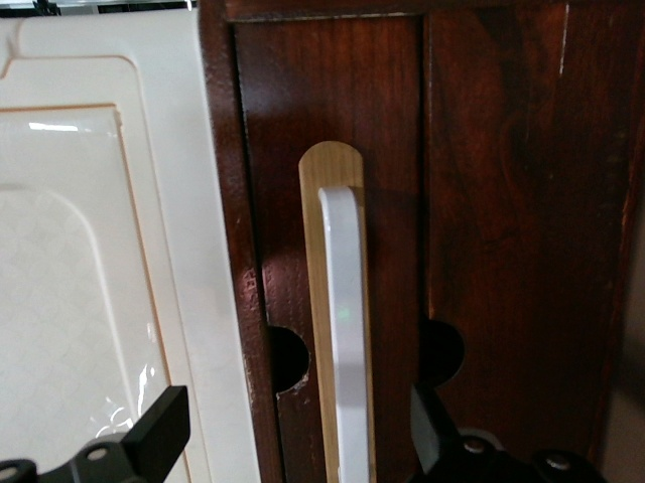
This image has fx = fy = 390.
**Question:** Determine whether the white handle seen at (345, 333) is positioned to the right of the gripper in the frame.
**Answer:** yes

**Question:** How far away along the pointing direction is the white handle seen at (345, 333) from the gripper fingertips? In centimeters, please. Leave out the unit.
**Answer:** 0.6

